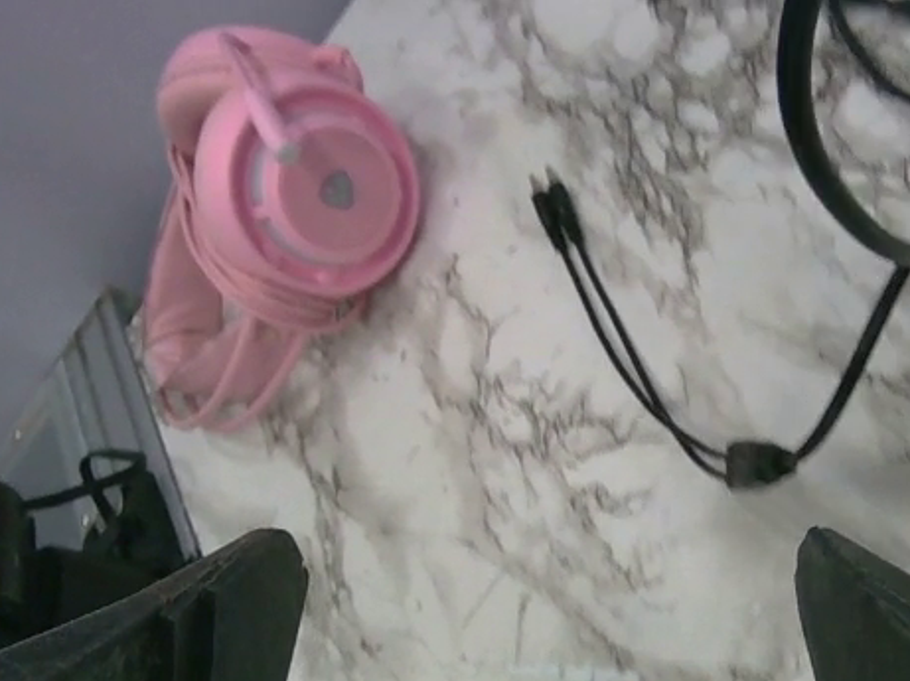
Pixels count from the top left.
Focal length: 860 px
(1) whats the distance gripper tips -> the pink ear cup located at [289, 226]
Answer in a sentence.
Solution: From the fingertips, the distance to the pink ear cup located at [289, 226] comes to 28 cm.
